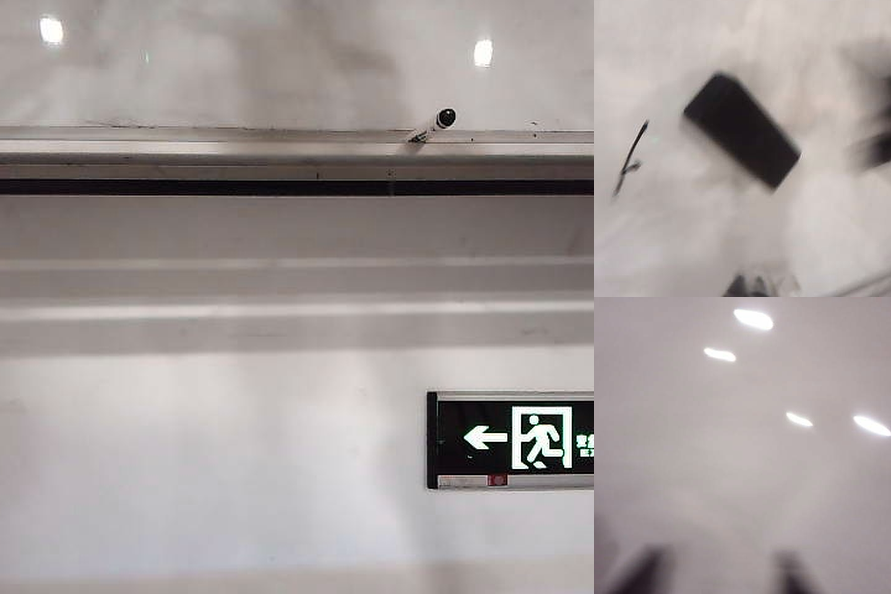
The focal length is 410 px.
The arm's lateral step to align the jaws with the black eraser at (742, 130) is 34 mm to the left.
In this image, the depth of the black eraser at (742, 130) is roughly 384 mm.
